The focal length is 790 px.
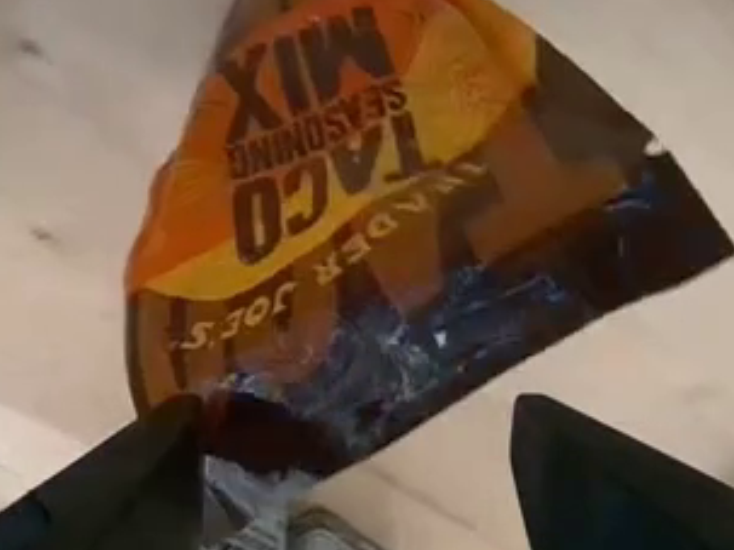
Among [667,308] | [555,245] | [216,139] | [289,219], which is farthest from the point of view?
[667,308]

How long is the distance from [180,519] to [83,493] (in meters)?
0.016

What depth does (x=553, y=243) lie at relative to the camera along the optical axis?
9.1 centimetres

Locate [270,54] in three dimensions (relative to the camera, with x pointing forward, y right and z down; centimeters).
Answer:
(14.1, -1.8, -4.0)

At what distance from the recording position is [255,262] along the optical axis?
0.367 feet

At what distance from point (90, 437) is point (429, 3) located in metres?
0.174

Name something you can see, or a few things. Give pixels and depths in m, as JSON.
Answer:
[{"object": "upright taco seasoning packet", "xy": [391, 226], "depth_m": 0.104}]

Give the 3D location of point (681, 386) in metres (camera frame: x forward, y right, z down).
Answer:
(0.238, 0.092, 0.033)

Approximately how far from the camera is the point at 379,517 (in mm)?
262

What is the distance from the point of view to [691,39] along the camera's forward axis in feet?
0.611

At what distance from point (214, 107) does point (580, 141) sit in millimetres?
69

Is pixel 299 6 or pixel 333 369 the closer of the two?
pixel 333 369

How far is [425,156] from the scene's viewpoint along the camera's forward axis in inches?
4.30

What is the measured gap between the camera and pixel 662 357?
9.17 inches

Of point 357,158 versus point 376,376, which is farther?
point 357,158

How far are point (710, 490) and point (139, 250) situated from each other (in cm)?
9.0

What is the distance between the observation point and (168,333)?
11.2 cm

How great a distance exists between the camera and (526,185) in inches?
3.85
